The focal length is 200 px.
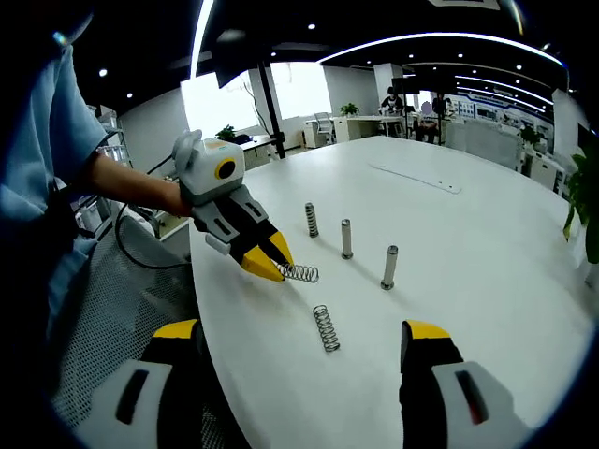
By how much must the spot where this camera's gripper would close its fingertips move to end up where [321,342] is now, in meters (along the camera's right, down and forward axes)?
(0.015, 0.051, 0.052)

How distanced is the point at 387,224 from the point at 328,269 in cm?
14.5

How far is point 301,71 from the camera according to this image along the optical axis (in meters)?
3.827

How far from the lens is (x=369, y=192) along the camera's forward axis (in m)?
0.437

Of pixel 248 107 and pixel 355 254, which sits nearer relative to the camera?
pixel 355 254

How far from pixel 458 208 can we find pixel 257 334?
1.416 ft

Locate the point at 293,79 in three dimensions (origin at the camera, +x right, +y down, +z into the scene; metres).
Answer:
(-0.234, -3.790, 3.855)

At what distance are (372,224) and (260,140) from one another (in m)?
0.972

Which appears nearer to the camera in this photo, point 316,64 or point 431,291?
point 431,291

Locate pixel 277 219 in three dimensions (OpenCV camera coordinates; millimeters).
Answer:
(-52, -26, 405)

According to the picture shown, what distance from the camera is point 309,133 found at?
4.344 meters

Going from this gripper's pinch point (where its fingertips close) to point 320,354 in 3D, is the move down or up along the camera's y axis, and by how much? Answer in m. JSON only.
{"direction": "down", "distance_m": 0.059}

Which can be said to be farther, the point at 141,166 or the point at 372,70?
the point at 372,70

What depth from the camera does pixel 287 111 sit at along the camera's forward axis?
13.741 feet

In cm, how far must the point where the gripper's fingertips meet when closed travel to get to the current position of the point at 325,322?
7.3

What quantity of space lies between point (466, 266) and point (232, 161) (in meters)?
0.334

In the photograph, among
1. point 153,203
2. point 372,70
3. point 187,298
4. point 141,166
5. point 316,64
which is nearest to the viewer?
point 153,203

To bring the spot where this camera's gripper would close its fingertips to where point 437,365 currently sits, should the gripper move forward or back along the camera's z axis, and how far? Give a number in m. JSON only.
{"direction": "back", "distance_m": 0.069}

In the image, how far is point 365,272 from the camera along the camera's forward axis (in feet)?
0.808

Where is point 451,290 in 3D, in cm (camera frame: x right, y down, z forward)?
(18.4, 7.2, 18.6)

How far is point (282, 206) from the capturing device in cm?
45.0

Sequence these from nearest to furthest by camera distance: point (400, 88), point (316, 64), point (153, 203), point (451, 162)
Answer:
point (153, 203), point (451, 162), point (400, 88), point (316, 64)

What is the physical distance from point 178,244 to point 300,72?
5129mm

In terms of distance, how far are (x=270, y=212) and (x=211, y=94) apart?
4.431 m

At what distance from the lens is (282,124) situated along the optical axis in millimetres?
4293

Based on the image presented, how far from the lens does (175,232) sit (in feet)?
2.805

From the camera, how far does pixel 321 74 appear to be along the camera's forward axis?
4054 millimetres
